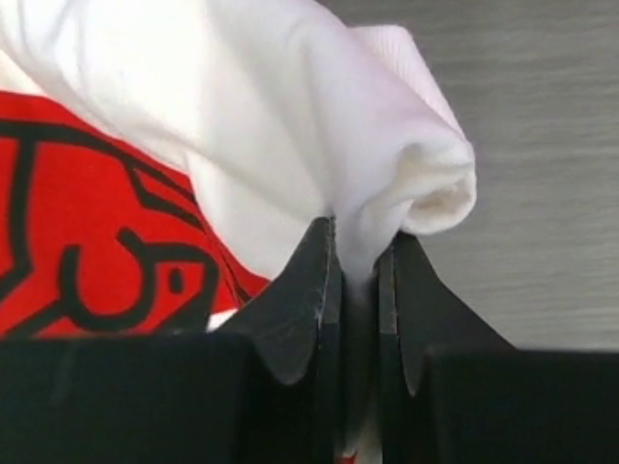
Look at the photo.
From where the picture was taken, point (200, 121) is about 17.0 centimeters away.
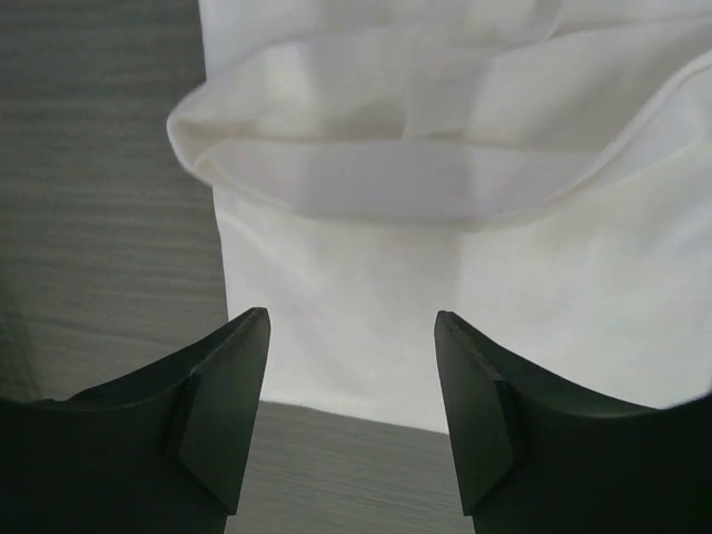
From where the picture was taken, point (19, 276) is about 29.8 centimeters away.
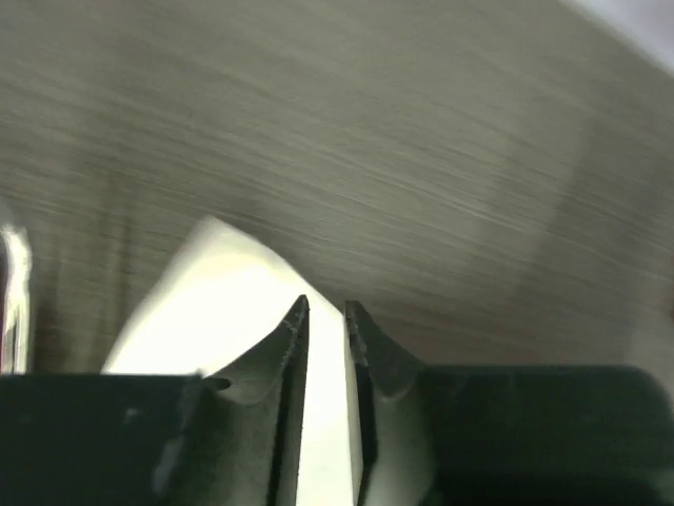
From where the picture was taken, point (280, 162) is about 32.5 centimeters away.
